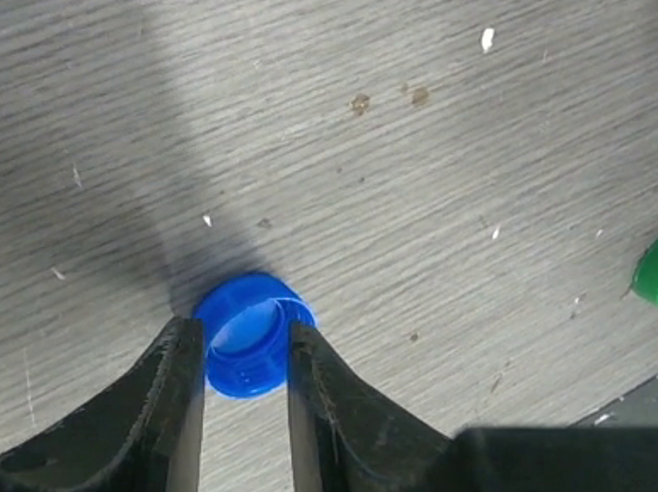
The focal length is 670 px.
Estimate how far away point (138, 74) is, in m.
0.13
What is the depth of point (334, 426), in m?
0.09
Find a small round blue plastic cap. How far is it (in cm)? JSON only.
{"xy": [248, 314], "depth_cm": 16.3}
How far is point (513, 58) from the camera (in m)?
0.17
